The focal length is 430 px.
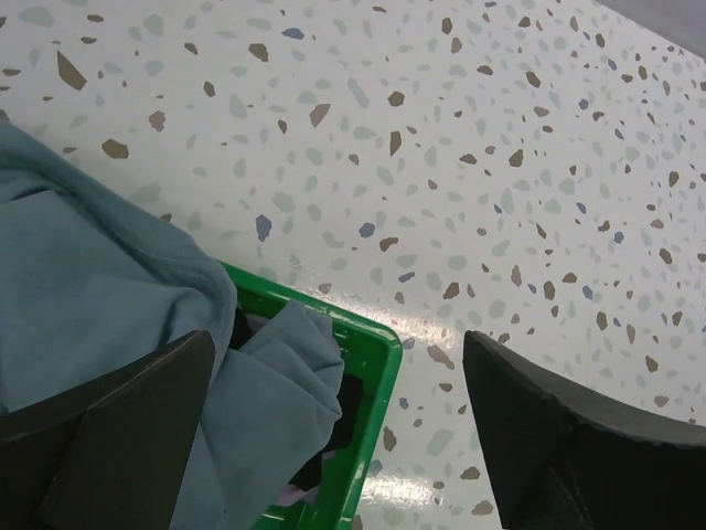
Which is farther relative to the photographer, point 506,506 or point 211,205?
point 211,205

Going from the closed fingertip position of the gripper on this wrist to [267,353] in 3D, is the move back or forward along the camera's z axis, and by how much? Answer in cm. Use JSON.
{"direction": "forward", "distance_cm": 8.0}

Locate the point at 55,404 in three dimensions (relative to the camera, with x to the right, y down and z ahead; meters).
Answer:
(-0.061, 0.027, 0.085)

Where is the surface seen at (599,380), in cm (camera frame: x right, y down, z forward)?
(24.0, 11.2, 42.7)

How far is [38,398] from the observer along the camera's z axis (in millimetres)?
180

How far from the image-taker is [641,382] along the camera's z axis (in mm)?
444

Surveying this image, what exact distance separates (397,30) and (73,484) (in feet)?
1.481

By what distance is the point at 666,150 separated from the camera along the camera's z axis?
0.519 m

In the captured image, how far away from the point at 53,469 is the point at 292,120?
13.40 inches

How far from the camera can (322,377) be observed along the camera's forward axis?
0.235 m

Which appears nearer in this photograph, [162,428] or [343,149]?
[162,428]

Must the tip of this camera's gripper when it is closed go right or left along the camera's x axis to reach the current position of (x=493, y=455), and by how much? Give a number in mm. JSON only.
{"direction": "right", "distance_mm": 45}

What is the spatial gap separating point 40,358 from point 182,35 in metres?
0.285

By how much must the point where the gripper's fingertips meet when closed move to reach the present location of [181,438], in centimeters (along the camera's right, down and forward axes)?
(-4.2, 2.4, -2.7)

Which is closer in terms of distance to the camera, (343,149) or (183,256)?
(183,256)

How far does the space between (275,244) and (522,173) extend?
265 millimetres

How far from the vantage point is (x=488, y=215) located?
1.372 ft

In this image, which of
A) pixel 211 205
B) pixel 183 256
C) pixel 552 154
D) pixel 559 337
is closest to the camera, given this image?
pixel 183 256

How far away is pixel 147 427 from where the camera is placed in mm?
101

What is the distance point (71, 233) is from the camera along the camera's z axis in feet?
0.731

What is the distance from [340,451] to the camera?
29.5 cm

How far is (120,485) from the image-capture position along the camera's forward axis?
0.090m

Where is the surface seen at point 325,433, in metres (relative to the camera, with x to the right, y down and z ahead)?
(-0.018, 0.087, 0.226)

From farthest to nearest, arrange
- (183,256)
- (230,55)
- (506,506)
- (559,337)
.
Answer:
(559,337), (230,55), (183,256), (506,506)

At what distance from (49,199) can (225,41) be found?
21.7 cm

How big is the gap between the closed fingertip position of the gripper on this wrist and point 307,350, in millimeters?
95

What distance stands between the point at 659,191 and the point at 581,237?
0.142 meters
